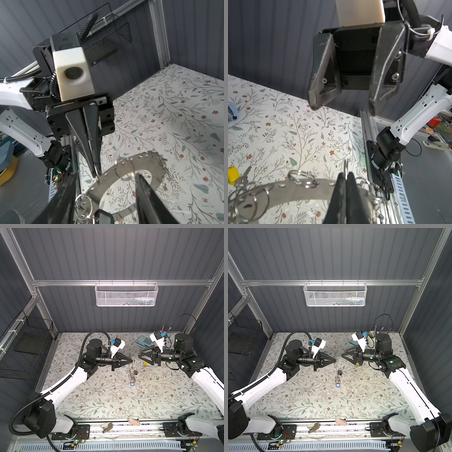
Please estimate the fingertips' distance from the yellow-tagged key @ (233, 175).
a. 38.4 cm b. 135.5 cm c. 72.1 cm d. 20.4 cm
a.
